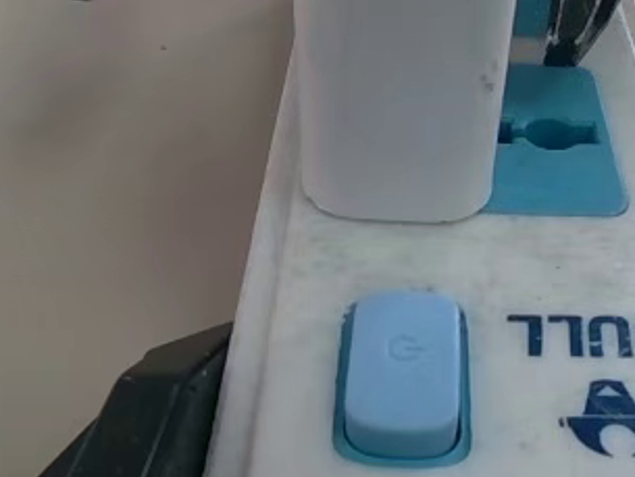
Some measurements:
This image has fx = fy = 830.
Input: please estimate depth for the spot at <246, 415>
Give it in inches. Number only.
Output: 3
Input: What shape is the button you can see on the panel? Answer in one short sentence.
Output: It is a rectangle with rounded corners.
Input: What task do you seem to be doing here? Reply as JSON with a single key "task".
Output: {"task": "working on a white panel, possibly to press its button"}
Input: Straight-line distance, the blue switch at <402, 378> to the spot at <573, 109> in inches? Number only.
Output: 2
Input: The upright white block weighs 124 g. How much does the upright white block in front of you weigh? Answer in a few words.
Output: 124 g
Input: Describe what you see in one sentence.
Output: A scuffed white panel with a light blue button, dark printed markings, a teal slotted piece and an upright white block sits beside a plain beige surface.
